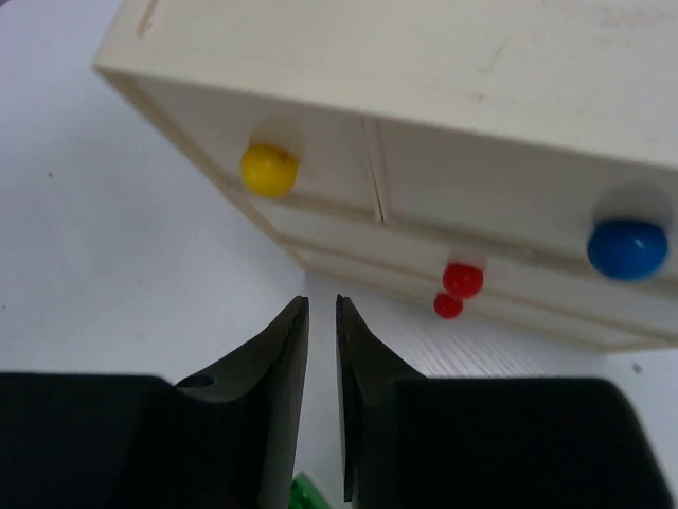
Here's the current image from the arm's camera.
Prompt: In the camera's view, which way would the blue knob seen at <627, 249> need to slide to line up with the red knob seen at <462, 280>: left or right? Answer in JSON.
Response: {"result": "left"}

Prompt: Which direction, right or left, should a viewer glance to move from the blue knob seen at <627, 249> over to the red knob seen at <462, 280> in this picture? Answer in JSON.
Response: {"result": "left"}

